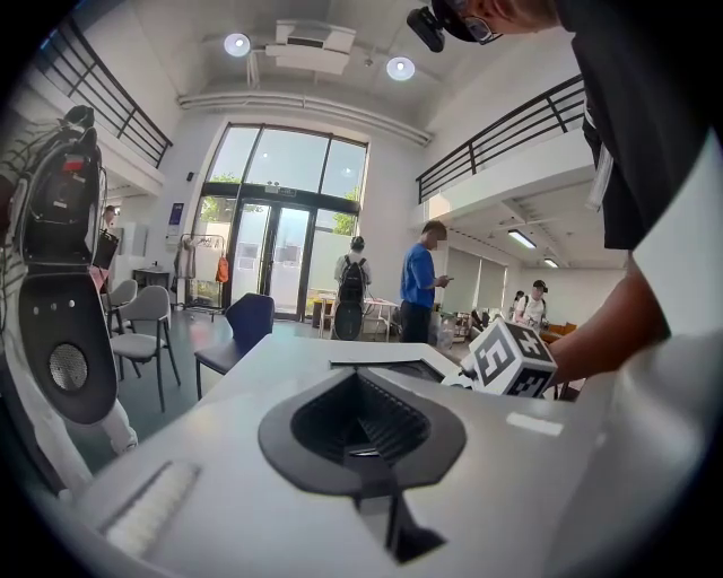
From the viewpoint of this shot, is the point at x=373, y=222 under 1 m away? Reply YES or NO.

NO

How much farther from the camera is the point at x=507, y=269 than the point at x=430, y=356? Round it.

4.2 m

What depth would a depth sensor at the camera report for the point at x=385, y=180? Round it.

3.7 m

Please estimate how far the point at x=386, y=207 lies from the point at x=402, y=189. Round it.

0.7 m

Work out how far the point at x=471, y=227 is from the camera's viewpoint. Round it.

3.6 m

Looking at this photo, what's the depth of the point at x=386, y=207? Round it.

3.7 m

Based on this photo, what's the distance between the point at x=471, y=227 and the point at x=430, y=356? Round it.

4.2 m

